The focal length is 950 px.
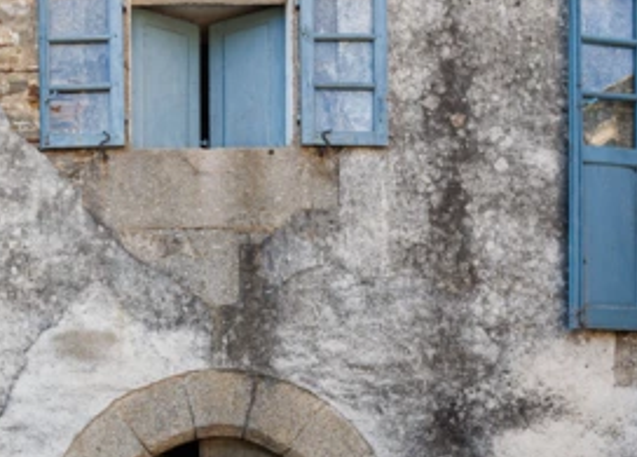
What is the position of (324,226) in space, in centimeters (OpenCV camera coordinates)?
(3, -1, 478)

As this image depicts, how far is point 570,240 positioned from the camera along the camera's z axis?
15.7 feet

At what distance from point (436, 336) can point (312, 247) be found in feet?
2.52

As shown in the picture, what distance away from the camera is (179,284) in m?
4.69

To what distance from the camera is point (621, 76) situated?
4968 mm

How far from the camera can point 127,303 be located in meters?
4.67

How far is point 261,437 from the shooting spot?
184 inches

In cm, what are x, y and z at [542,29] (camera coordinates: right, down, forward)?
(114, -101, 496)

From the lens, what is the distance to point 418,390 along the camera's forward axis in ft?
15.5

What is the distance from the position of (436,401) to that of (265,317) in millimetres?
956

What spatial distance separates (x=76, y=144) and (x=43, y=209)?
364 mm

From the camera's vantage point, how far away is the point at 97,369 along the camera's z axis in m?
4.64

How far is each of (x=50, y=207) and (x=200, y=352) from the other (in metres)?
1.03

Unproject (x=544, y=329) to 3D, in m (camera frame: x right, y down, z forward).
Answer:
(1.14, 0.51, 4.81)

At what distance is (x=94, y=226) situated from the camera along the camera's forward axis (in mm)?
4695

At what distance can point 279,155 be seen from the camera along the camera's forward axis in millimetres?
4793

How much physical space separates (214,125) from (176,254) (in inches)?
31.5

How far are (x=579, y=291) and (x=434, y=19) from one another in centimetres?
155
